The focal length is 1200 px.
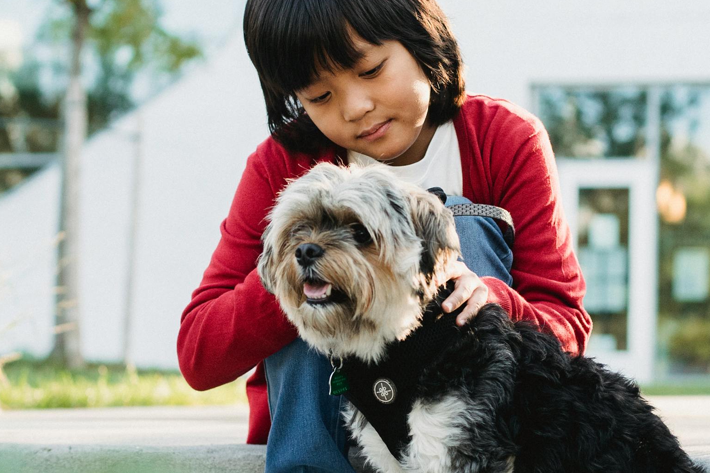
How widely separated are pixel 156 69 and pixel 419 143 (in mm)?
9287

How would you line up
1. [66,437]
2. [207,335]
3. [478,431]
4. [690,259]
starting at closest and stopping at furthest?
[478,431] → [207,335] → [66,437] → [690,259]

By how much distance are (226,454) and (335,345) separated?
0.69 meters

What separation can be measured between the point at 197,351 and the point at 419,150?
832mm

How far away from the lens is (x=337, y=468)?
305cm

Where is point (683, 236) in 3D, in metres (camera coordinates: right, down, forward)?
(3.70, 0.00, 13.39)

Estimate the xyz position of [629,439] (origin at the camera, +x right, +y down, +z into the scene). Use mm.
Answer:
(634, 469, 2711)

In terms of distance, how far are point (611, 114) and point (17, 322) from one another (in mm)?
9349

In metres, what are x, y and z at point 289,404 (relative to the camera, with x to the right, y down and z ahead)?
(-0.17, 0.44, 3.08)

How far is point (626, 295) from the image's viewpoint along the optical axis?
13.5 meters

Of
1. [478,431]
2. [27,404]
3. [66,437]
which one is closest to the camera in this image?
[478,431]

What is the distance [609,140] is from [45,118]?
723 cm

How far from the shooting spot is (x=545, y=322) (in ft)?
9.90

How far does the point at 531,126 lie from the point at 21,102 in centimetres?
1341

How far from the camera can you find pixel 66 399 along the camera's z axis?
6361mm

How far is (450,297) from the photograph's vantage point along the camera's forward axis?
9.11 feet

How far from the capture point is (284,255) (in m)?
2.89

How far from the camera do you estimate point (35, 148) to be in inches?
624

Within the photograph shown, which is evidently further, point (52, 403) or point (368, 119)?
point (52, 403)

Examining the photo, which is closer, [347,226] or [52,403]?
[347,226]

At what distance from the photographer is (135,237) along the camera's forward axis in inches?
586

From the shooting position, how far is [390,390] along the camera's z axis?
108 inches

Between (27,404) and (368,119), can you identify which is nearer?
(368,119)
